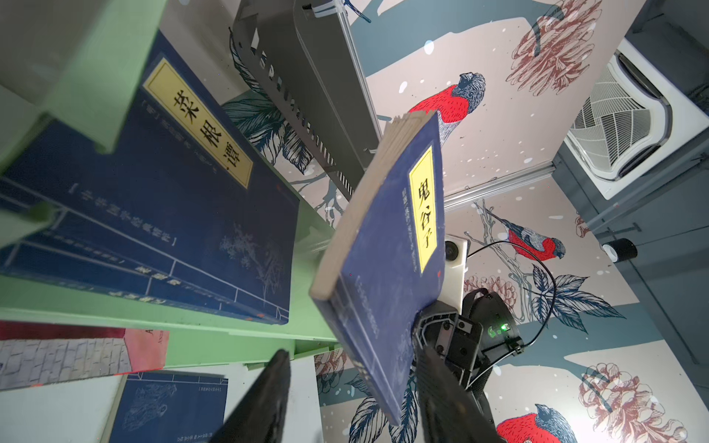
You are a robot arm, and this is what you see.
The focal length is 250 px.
left or right: which way should the angled navy book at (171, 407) move to be centred horizontally in the shot?
A: left B: right
=> B
Would the gripper be described as being to the right of the yellow label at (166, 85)?
A: No B: Yes
=> B
in the photo, does the angled navy book have to go down or up to get to the yellow label?
A: down B: up
=> B
Against the yellow label, is the angled navy book nearer to or farther from the camera? Choose closer or farther.
A: closer B: farther
=> B
